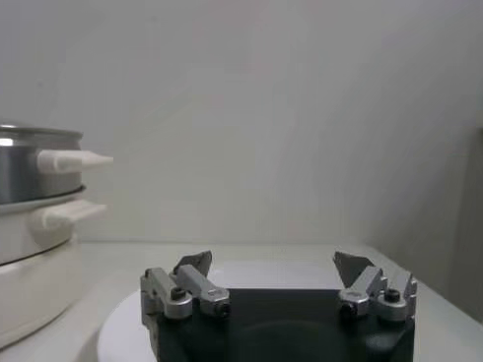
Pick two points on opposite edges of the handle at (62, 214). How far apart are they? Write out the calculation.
Actual size ≈ 8.6 cm
Edge pixels: (30, 222), (106, 205)
Size in pixels = √((106 − 30)² + (222 − 205)²) = 78 px
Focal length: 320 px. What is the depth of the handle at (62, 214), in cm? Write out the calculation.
Depth = focal length × actual size / size in pixels = 320 × 8.6 / 78 = 35.3 cm
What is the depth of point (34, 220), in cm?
32.4
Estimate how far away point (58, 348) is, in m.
0.330
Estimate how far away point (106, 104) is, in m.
0.657
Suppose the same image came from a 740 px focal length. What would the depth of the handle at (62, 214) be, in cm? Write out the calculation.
Depth = focal length × actual size / size in pixels = 740 × 8.6 / 78 = 81.6 cm
